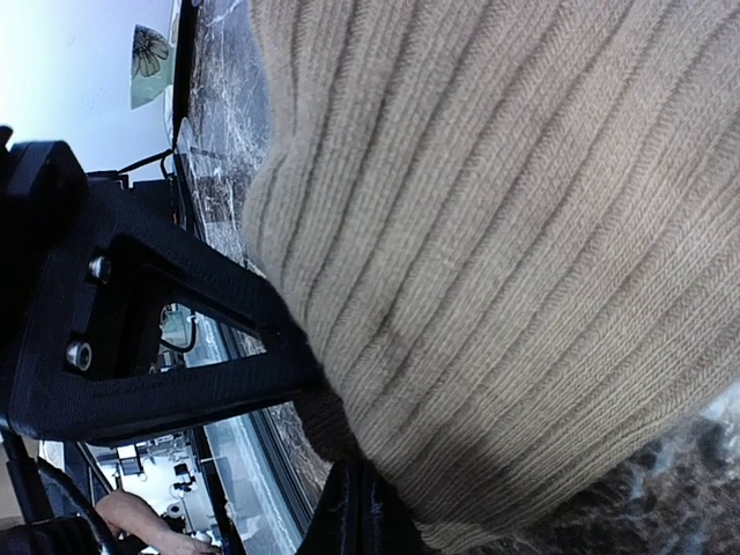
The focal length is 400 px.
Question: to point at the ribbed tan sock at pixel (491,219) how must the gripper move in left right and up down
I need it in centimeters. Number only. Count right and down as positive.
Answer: [2.0, -7.0]

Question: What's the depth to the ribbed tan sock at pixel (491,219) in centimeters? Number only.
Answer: 5.8

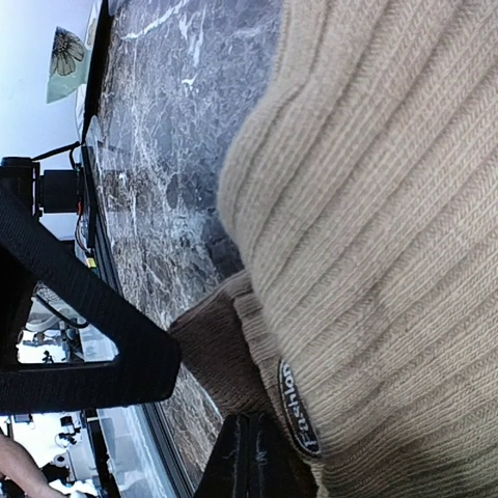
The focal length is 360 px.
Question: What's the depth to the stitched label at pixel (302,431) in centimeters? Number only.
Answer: 8.1

